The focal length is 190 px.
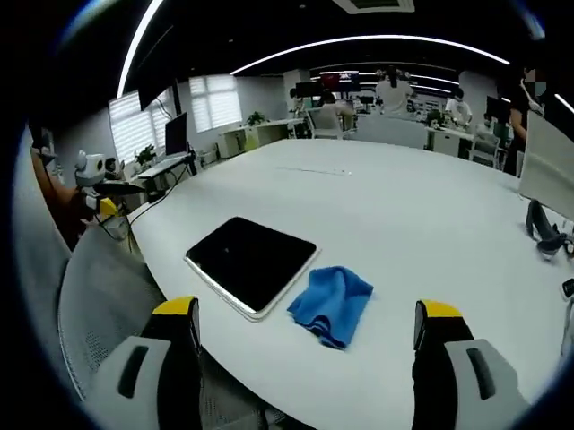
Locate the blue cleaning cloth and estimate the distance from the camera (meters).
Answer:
(331, 302), 0.203 meters

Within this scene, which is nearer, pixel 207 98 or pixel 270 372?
pixel 270 372

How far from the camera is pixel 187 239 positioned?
0.38 metres

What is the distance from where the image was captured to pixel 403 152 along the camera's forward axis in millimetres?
798

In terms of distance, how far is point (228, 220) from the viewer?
425 mm

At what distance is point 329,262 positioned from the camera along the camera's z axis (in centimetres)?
29.1

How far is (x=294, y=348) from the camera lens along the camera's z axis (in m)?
0.18

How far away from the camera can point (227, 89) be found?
3.99m

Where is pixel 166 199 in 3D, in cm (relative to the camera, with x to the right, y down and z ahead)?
(-53.8, -7.7, 63.3)

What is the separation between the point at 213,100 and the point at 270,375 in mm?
5335

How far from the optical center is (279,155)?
90.8 centimetres

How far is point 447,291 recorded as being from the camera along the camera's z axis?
19.8 cm

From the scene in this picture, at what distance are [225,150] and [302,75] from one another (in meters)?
3.33

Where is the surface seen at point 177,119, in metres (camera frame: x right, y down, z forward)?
(-0.692, -0.566, 0.809)

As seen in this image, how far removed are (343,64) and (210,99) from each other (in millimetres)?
3924

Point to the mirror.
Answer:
[252, 262]

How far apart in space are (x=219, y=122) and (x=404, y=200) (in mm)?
5041

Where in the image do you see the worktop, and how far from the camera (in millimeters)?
[403,206], 402 millimeters

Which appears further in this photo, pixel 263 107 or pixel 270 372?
pixel 263 107

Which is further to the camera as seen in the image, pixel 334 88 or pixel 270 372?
pixel 334 88
